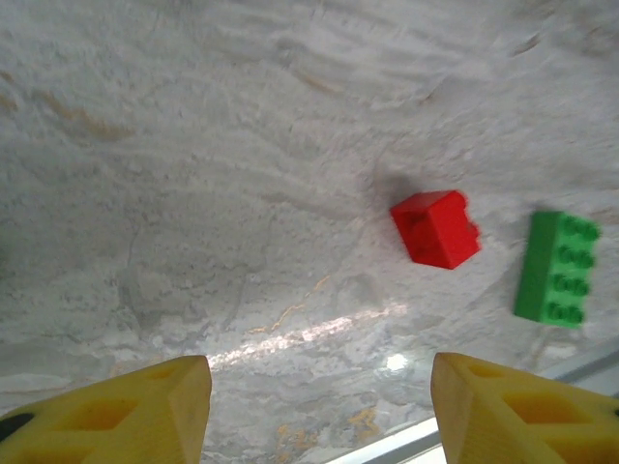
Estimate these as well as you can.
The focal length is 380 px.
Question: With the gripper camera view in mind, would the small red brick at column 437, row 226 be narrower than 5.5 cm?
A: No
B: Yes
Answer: B: Yes

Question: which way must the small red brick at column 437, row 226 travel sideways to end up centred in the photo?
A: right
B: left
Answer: B: left

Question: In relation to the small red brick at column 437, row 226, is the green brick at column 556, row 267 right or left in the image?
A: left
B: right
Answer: B: right

